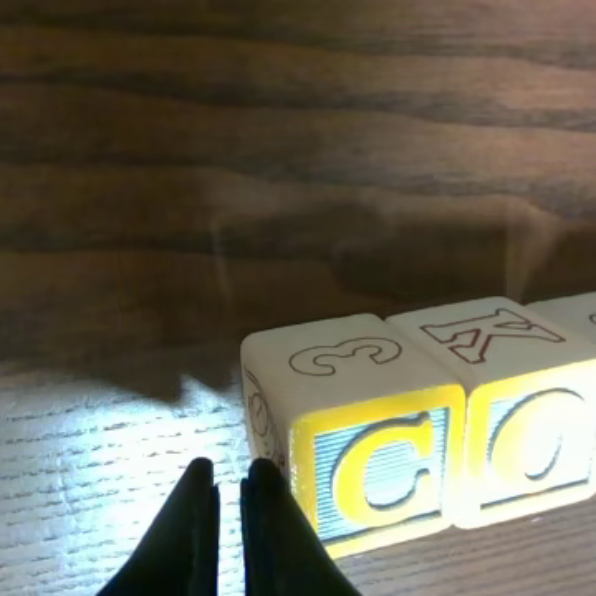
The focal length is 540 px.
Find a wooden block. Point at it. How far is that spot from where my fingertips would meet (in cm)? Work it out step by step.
Where the fingertips would meet: pixel (220, 488), depth ≈ 9.5 cm
Wooden block: pixel (540, 378), depth ≈ 8.7 cm
Ahead = object depth - fingertip depth = 8.7 - 9.5 = -0.8 cm
Right of the fingertips ≈ 5.2 cm
Down from the fingertips ≈ -2.1 cm
Distance = √(ahead² + right² + down²) = √((-0.8)² + 5.2² + (-2.1)²) = 5.7 cm
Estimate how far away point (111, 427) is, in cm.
10.7
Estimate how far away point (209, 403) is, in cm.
11.0
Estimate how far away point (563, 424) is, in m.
0.09
